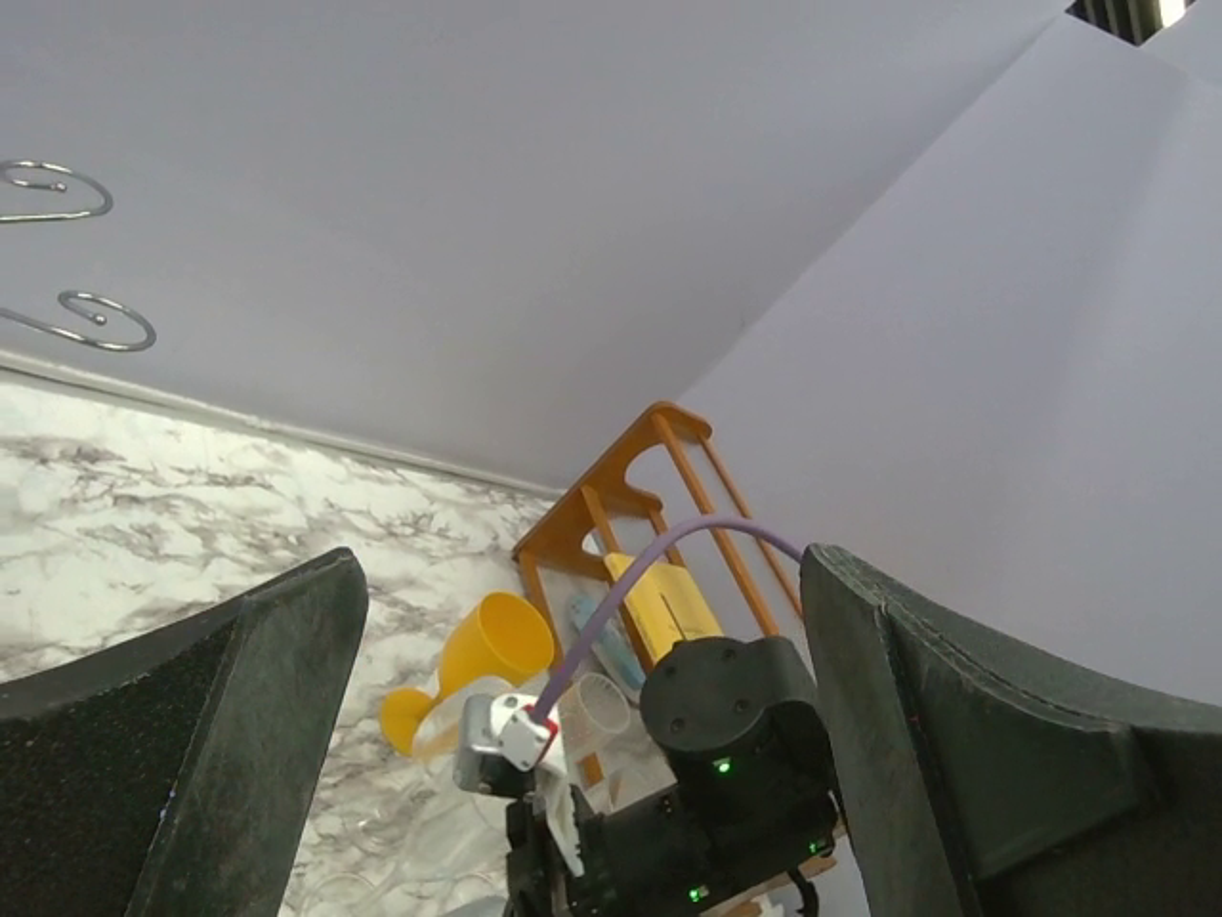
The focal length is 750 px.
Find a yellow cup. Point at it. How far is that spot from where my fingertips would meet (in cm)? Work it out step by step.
Where the fingertips would meet: pixel (581, 561), depth: about 14.9 cm
Yellow cup: pixel (503, 640), depth: about 68.6 cm
Forward = object depth - fingertip depth = 68.6 - 14.9 = 53.7 cm
Right of the fingertips: about -9.8 cm
Down from the fingertips: about 13.9 cm
Distance = sqrt(forward^2 + right^2 + down^2) = sqrt(53.7^2 + (-9.8)^2 + 13.9^2) = 56.3 cm
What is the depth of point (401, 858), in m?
0.618
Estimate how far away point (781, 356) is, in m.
1.079
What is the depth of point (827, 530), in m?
0.988
